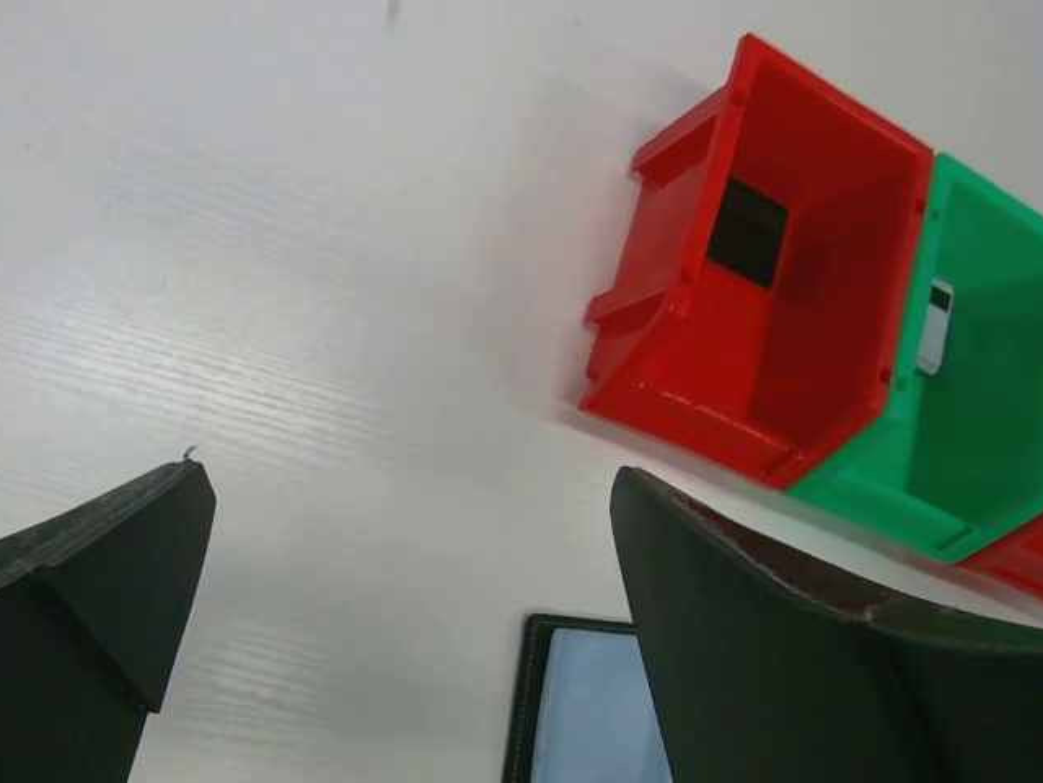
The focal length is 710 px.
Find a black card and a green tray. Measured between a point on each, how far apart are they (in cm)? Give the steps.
Black card: pixel (748, 234), depth ≈ 39.5 cm
Green tray: pixel (970, 457), depth ≈ 38.8 cm
Difference in the image plane ≈ 17.4 cm
Depth difference = 39.5 - 38.8 = 0.7 cm
Total distance = sqrt(difference in the image plane^2 + depth difference^2) = sqrt(17.4^2 + 0.7^2) = 17.4 cm
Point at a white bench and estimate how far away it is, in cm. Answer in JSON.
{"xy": [137, 245], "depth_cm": 30.2}
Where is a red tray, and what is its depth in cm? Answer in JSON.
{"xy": [673, 415], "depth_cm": 32.9}
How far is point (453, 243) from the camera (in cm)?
34.7
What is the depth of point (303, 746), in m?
0.303
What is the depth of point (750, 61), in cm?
31.2
